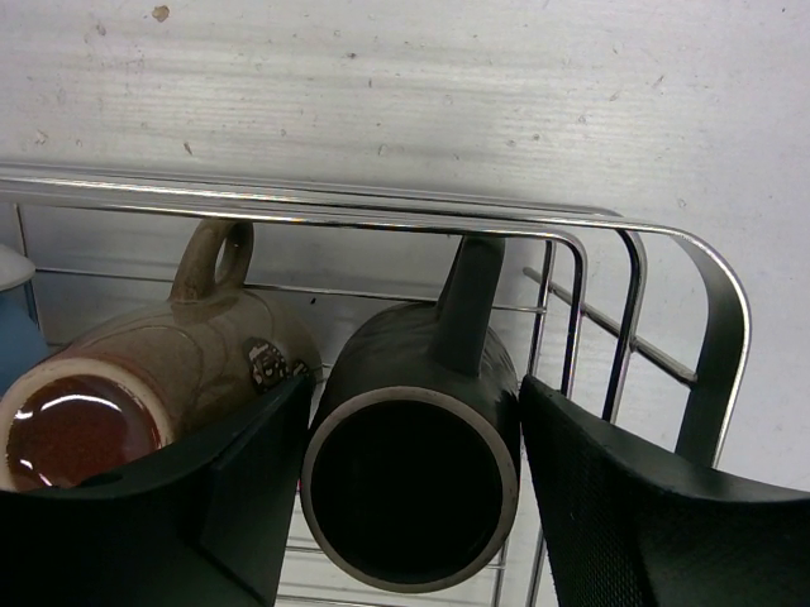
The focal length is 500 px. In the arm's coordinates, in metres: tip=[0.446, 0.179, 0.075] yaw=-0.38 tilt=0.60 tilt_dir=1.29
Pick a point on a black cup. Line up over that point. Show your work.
Black cup: pixel (418, 419)
Spot straight below the gripper: (410, 371)
Error right in the image ≈ 0.004 m
Error up in the image ≈ -0.002 m
Image right, in the arm's axes = (cos(yaw), sin(yaw)) = (cos(-0.38), sin(-0.38)) = (0.929, -0.371)
Image up, in the arm's axes = (-sin(yaw), cos(yaw)) = (0.371, 0.929)
Move = error right · image right + error up · image up = 0.004 · (0.929, -0.371) + (-0.002) · (0.371, 0.929) = (0.003, -0.003) m
Goal = tip + move = (0.446, 0.179) + (0.003, -0.003) = (0.449, 0.176) m
Distance to move = √(0.003² + (-0.003)²) = 0.004 m
Lined up before moving (within 0.02 m)? 0.004 < 0.02, so yes
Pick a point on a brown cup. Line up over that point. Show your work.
Brown cup: pixel (153, 381)
Spot straight below the gripper: (410, 371)
Error right in the image ≈ -0.051 m
Error up in the image ≈ 0.015 m (as if seen from straight overhead; perspective puts the point's pixel below the landing spot)
Image right, in the arm's axes = (cos(yaw), sin(yaw)) = (cos(-0.38), sin(-0.38)) = (0.929, -0.371)
Image up, in the arm's axes = (-sin(yaw), cos(yaw)) = (0.371, 0.929)
Move = error right · image right + error up · image up = -0.051 · (0.929, -0.371) + 0.015 · (0.371, 0.929) = (-0.042, 0.033) m
Goal = tip + move = (0.446, 0.179) + (-0.042, 0.033) = (0.404, 0.212) m
Distance to move = √((-0.042)² + 0.033²) = 0.053 m
Lined up before moving (within 0.02 m)? 0.053 ≥ 0.02, so no
